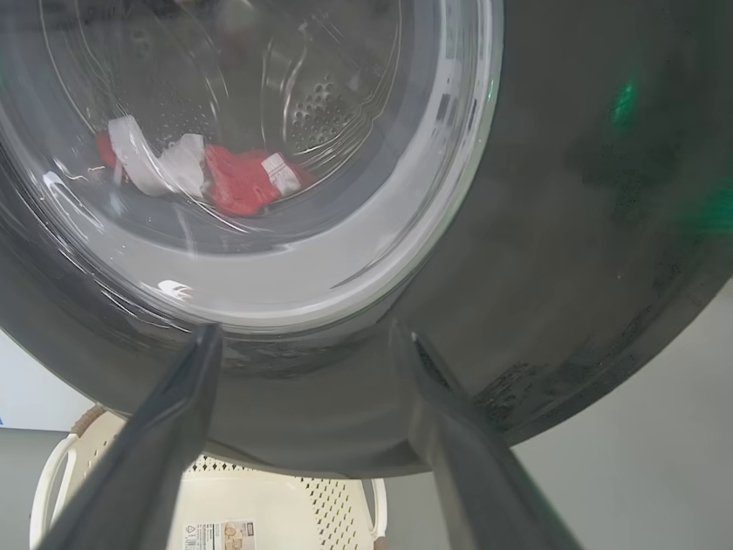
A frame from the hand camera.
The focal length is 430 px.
### Would you say the point at (705, 347) sits under 60 centimeters away from the camera?
[A] No
[B] Yes
A

### Report the depth value at the cream basket at (289, 519).
[A] 24.7 centimeters
[B] 49.8 centimeters
[C] 12.2 centimeters
B

### Which has more distance from the camera: the point at (239, 547) or the point at (716, 430)?
[A] the point at (239, 547)
[B] the point at (716, 430)
B

